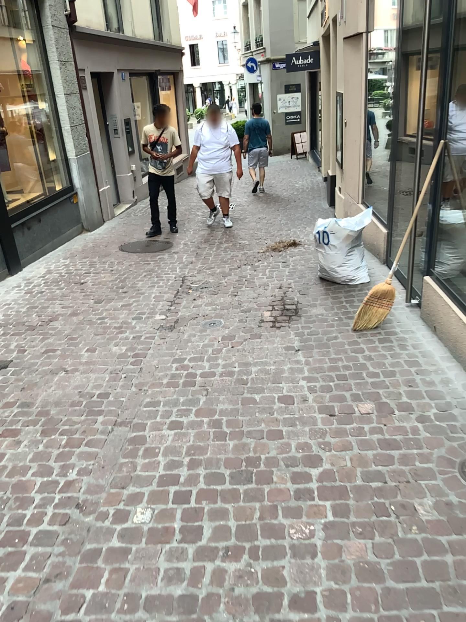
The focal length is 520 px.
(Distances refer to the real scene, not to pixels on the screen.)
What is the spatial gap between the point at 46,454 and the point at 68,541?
0.65 meters

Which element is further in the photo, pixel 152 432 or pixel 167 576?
pixel 152 432

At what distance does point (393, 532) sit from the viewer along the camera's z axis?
198 cm

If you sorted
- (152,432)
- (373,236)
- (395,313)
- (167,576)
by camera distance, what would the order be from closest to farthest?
(167,576) → (152,432) → (395,313) → (373,236)

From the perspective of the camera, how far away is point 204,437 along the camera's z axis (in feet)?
8.75

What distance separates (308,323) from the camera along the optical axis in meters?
3.96

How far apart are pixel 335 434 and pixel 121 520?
1.09 m

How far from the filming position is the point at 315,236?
15.2 ft

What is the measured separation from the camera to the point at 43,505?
2266 mm

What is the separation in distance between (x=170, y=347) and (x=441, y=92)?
250cm

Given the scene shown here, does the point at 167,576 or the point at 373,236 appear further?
the point at 373,236

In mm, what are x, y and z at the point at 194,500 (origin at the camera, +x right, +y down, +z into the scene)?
(-162, 843, 2230)

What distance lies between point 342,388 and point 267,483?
913 mm

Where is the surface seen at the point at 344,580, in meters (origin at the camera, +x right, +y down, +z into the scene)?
(0.39, 0.95, 1.79)

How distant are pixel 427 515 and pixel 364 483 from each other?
0.94 feet

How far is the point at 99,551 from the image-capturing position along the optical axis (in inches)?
78.9

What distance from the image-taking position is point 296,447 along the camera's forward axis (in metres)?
2.52

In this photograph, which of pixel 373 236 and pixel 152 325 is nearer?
pixel 152 325

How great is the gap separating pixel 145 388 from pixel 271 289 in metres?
1.90

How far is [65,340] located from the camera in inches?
158

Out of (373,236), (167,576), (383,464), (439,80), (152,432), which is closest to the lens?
(167,576)

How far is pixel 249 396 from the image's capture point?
3.02 m

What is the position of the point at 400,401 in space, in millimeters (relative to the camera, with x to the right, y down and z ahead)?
(916, 525, 2820)
